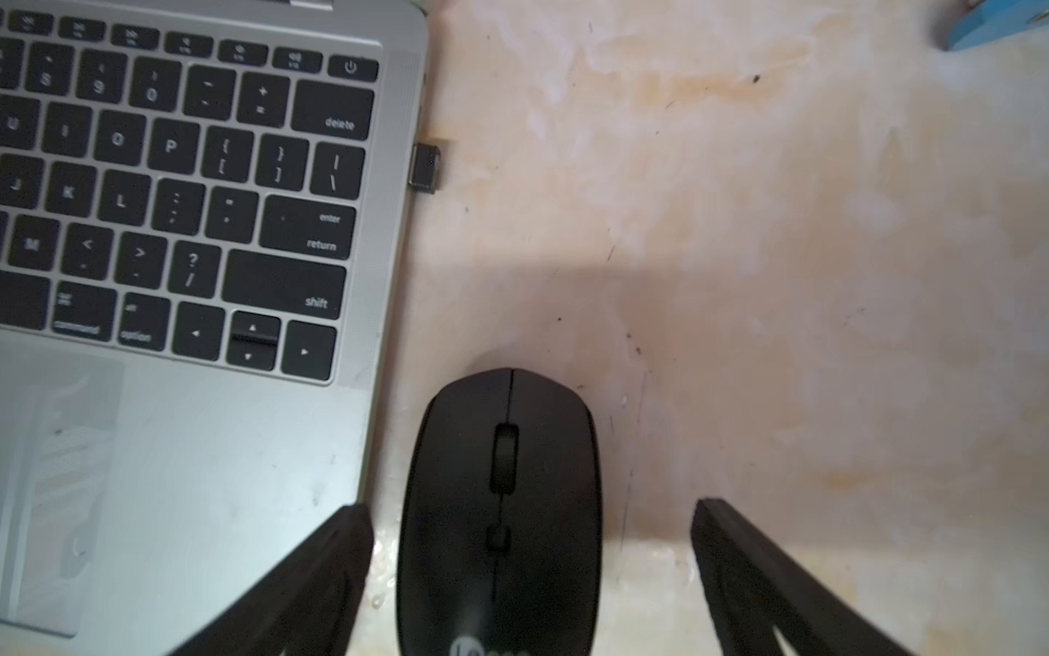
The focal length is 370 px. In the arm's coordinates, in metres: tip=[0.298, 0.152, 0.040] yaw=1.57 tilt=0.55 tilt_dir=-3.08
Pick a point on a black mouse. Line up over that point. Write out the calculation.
Black mouse: at (500, 522)
Going straight down, the gripper lands at: (530, 530)
Error right in the picture ≈ -0.007 m
Error up in the picture ≈ 0.002 m
Picture right, in the arm's axes = (cos(yaw), sin(yaw)) = (cos(1.57), sin(1.57)) = (0.001, 1.000)
Picture up, in the arm's axes = (-sin(yaw), cos(yaw)) = (-1.000, 0.001)
Move = error right · picture right + error up · picture up = -0.007 · (0.001, 1.000) + 0.002 · (-1.000, 0.001) = (-0.002, -0.007) m
New position = tip + move = (0.298, 0.152) + (-0.002, -0.007) = (0.296, 0.145) m
Distance to move = √((-0.002)² + (-0.007)²) = 0.007 m
Lined up already (within 0.02 m)? 0.007 < 0.02, so yes
